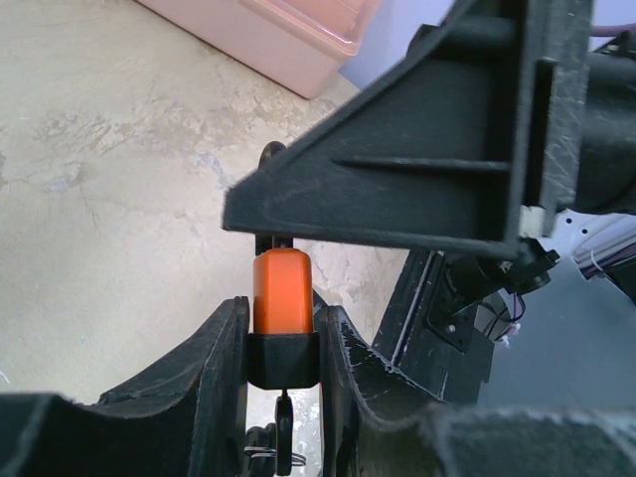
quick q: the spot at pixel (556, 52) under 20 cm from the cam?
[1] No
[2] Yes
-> 2
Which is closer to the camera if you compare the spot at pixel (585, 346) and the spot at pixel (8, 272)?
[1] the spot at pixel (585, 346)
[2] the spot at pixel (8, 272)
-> 2
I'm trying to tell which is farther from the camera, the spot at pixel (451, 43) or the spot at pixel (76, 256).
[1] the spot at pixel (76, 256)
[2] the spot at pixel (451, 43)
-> 1
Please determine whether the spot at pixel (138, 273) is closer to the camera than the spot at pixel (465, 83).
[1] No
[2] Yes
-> 1
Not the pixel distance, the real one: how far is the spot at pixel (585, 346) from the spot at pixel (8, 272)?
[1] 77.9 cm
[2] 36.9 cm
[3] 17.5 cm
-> 1
